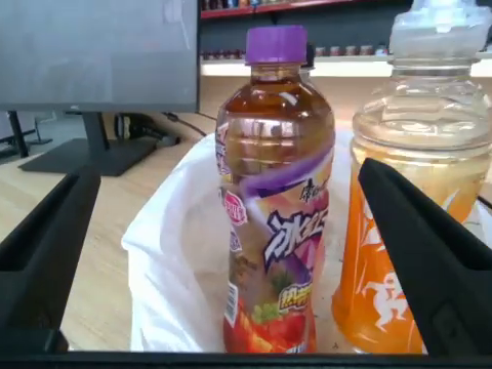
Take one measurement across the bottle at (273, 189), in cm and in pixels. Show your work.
Physical span ≈ 5.5 cm
Endpoints: (220, 189), (326, 189)
Apparent span = 326 - 220 = 106 px
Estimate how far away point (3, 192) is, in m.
0.600
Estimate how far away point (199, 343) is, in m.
0.207
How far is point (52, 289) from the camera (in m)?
0.083
